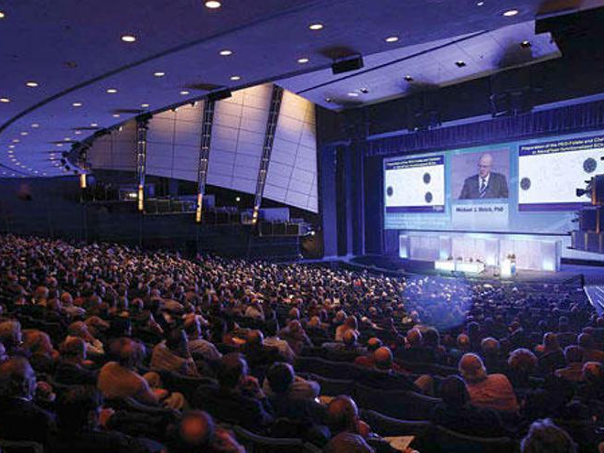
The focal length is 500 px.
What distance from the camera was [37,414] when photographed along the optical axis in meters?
2.82

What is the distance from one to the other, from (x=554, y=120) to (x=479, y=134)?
3489 mm

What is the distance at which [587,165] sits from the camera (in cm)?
1952

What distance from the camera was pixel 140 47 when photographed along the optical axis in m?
6.67

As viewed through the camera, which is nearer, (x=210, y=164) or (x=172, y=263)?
(x=172, y=263)

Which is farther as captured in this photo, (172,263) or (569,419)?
(172,263)

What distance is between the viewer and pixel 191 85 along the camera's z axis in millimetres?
9259

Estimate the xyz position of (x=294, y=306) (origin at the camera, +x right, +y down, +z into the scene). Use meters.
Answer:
(-0.16, 1.64, 10.30)

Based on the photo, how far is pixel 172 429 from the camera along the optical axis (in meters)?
2.38

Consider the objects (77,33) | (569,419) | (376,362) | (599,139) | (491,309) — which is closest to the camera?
(569,419)

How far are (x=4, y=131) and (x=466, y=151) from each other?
19067 mm

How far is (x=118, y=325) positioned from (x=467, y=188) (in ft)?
68.9

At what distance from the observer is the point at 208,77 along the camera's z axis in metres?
8.68

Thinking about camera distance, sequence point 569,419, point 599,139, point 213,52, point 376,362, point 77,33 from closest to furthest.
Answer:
point 569,419 → point 376,362 → point 77,33 → point 213,52 → point 599,139

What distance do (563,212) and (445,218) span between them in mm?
5400

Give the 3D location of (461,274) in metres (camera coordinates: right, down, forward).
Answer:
(7.40, 2.21, 23.37)

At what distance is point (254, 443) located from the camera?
2818 millimetres

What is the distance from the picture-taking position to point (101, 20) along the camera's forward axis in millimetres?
5533

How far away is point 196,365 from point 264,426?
5.97 ft

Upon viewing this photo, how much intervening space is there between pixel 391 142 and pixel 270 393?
23282mm

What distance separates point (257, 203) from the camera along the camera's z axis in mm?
27988

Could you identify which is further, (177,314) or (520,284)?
(520,284)

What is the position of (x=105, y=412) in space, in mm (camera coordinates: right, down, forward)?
(-1373, 1298, 3451)
